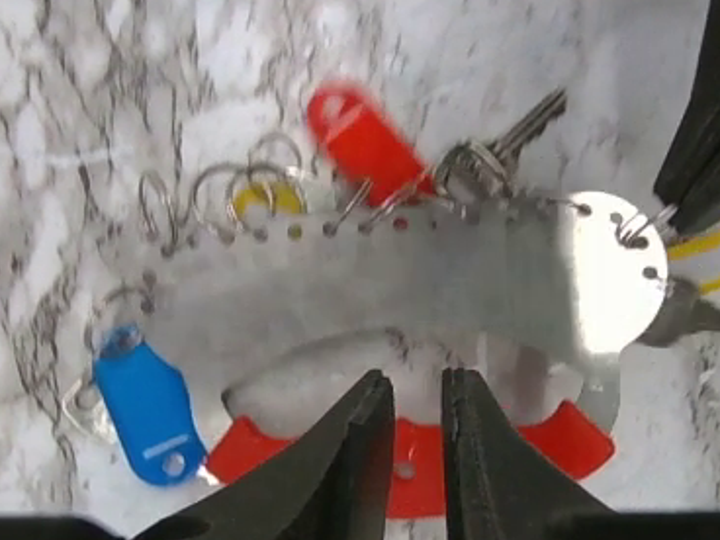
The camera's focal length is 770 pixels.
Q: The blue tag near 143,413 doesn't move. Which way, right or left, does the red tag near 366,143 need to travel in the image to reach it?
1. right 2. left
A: 2.
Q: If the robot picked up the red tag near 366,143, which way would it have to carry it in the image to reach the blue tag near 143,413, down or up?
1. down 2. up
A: 1.
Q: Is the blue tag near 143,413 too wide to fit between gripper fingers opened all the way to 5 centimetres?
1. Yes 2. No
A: 2.
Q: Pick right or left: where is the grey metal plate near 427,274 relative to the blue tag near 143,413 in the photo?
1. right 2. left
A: 1.
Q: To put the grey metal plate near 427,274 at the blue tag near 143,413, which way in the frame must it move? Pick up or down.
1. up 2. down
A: 2.
